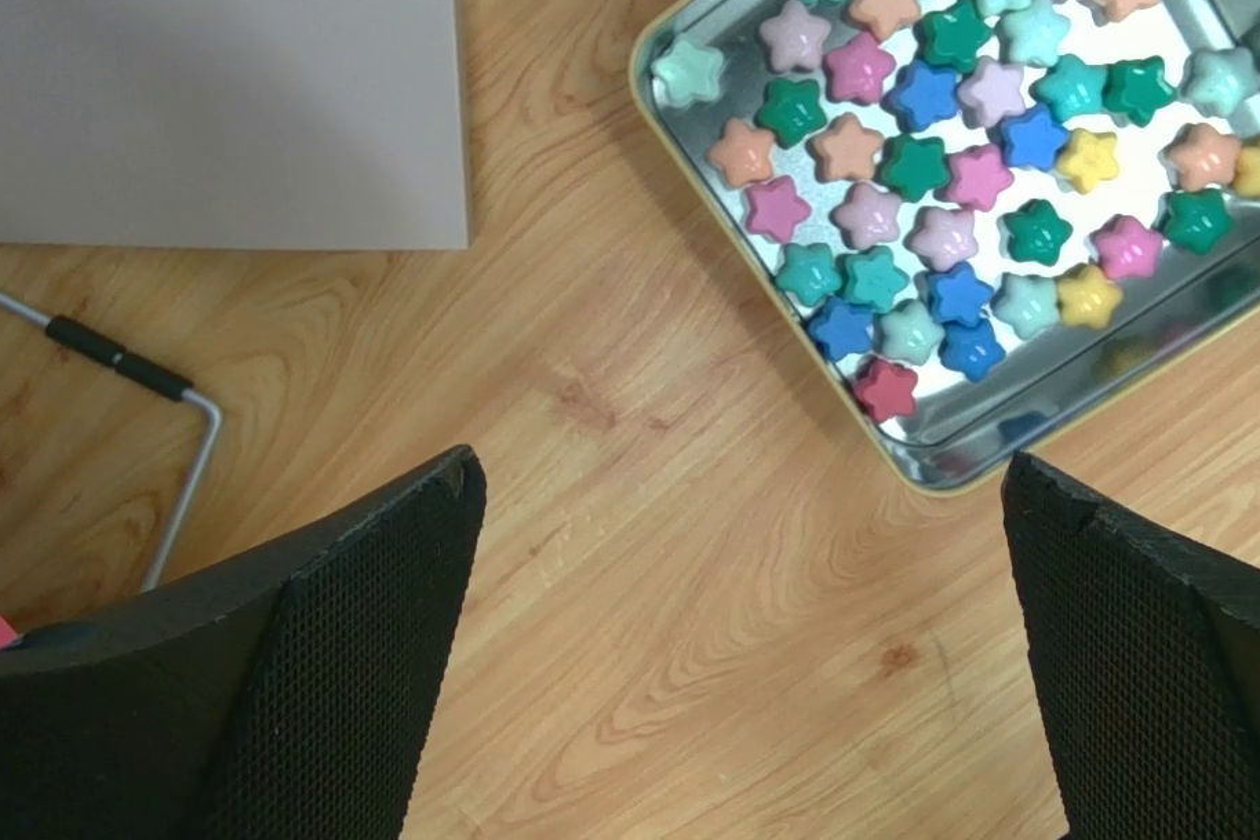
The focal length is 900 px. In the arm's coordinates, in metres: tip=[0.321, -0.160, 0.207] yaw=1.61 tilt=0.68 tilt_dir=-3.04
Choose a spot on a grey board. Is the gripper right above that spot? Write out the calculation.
Grey board: at (160, 33)
Going straight down, the gripper lands at: (768, 299)
Gap right in the picture ≈ -0.211 m
Gap up in the picture ≈ 0.093 m
Picture right, in the arm's axes = (cos(yaw), sin(yaw)) = (cos(1.61), sin(1.61)) = (-0.039, 0.999)
Picture up, in the arm's axes = (-sin(yaw), cos(yaw)) = (-0.999, -0.039)
Move = gap right × picture right + gap up × picture up = -0.211 × (-0.039, 0.999) + 0.093 × (-0.999, -0.039) = (-0.085, -0.214) m
Goal = tip + move = (0.321, -0.160) + (-0.085, -0.214) = (0.236, -0.374) m
Distance to move = √((-0.085)² + (-0.214)²) = 0.230 m
Lined up (within 0.02 m)? 0.230 ≥ 0.02, so no
